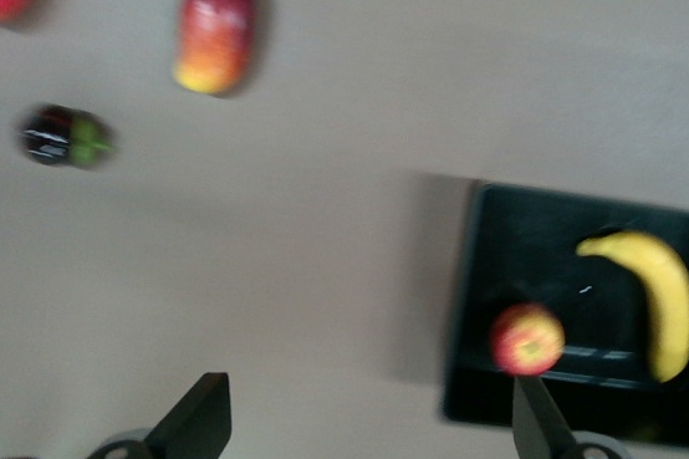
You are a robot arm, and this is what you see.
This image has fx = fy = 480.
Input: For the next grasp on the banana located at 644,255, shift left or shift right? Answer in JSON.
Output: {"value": "right"}
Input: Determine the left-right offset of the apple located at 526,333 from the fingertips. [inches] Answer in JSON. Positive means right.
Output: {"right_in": 5.3}
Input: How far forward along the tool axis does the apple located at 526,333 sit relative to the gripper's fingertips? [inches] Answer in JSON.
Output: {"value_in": 12.4}
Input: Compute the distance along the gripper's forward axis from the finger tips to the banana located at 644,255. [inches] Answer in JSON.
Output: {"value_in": 13.3}
